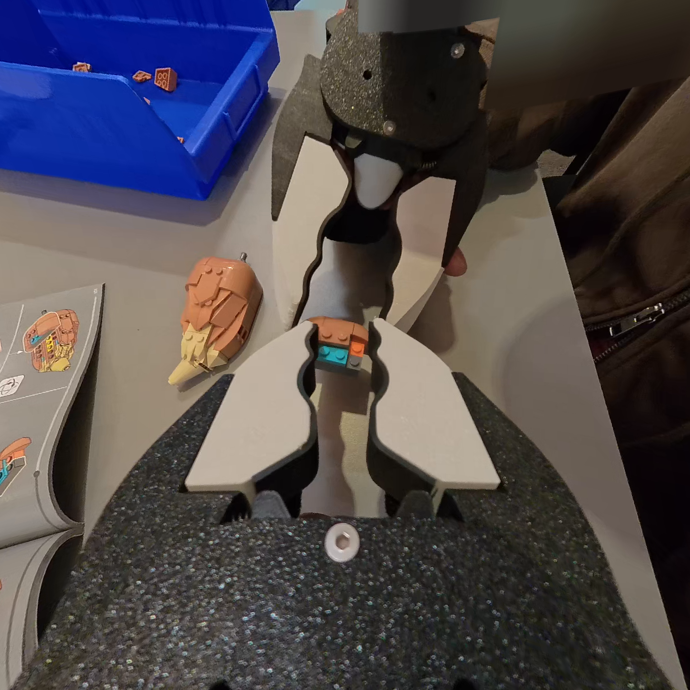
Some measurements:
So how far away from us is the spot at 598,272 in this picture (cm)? approx. 23.2 centimeters
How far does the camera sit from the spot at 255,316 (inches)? approx. 9.0 inches
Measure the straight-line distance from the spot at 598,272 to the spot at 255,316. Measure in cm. approx. 27.5 centimeters
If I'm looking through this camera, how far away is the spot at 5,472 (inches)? approx. 6.4 inches
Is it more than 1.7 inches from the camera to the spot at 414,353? yes
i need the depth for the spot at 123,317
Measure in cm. approx. 23.0 centimeters
